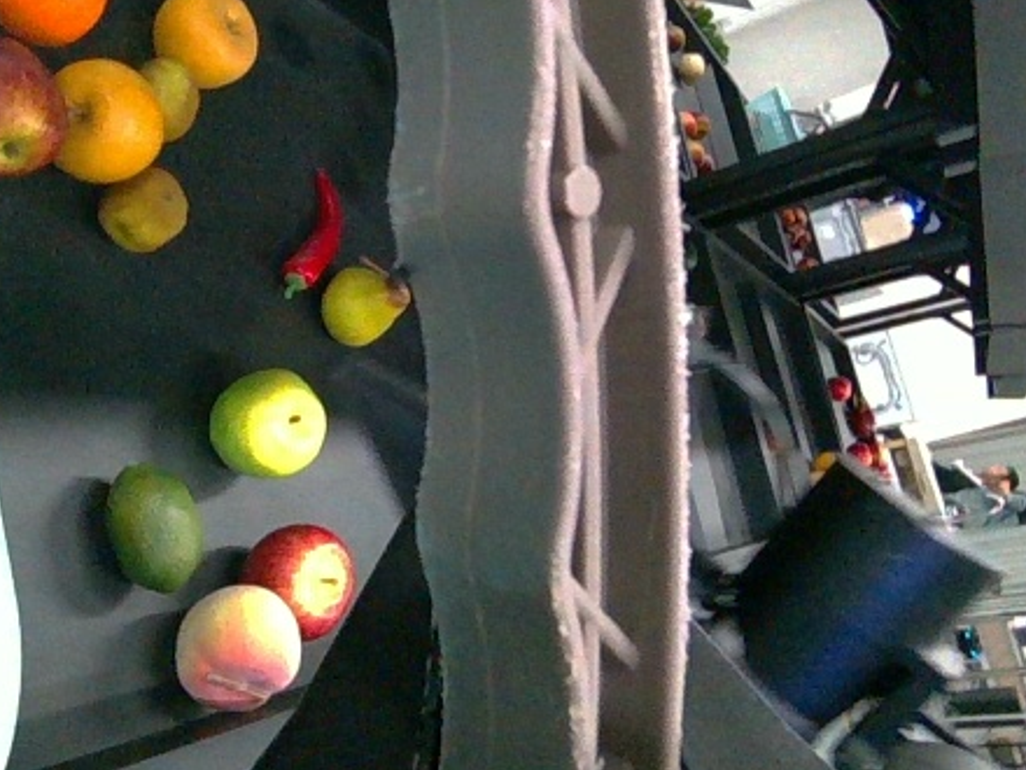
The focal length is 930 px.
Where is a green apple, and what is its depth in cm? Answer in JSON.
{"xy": [269, 418], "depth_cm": 61.8}
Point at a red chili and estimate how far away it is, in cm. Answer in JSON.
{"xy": [306, 267], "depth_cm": 76.7}
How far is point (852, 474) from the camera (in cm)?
29.7
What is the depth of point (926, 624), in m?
0.275
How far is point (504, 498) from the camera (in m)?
0.062
